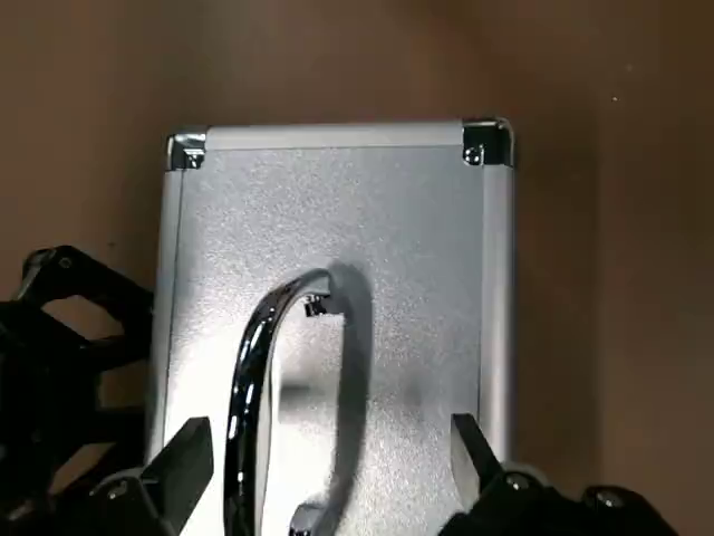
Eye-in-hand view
Operator: How far is the lid at pixel (x=336, y=314) from me, looking through this camera?
Robot: 0.177 m
Operator: Next: pixel (x=221, y=22) or pixel (x=604, y=409), which is closer to the camera?
Robot: Pixel (x=604, y=409)
Operator: Let me know the depth of pixel (x=555, y=35).
Robot: 0.328 m
Operator: What's the z-distance of pixel (x=493, y=300) from the camera?
Robot: 0.168 m
Operator: For this image, determine the depth of the metal handle at pixel (x=257, y=391).
Robot: 0.133 m
Operator: Nearer to camera: pixel (x=187, y=474), or pixel (x=328, y=453)?
Robot: Pixel (x=187, y=474)
